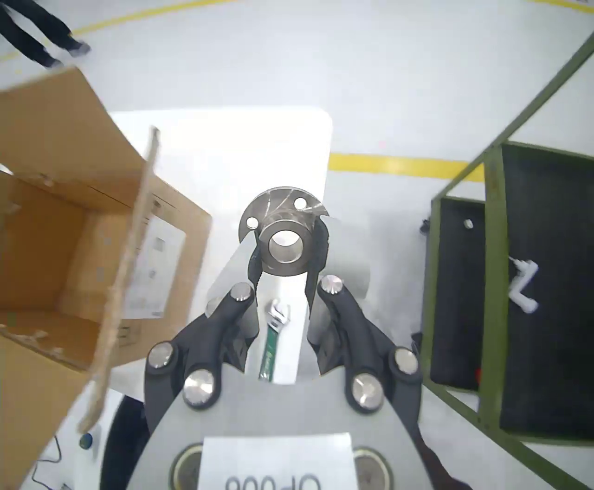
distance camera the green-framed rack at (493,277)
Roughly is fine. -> 46 centimetres.
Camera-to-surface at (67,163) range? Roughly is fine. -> 28 centimetres.
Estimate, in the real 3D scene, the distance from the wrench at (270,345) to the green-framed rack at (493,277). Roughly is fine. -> 50 centimetres.
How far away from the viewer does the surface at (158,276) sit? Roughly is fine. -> 30 centimetres.
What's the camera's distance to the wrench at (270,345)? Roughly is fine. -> 34 centimetres.
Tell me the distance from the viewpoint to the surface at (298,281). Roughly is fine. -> 36 centimetres.
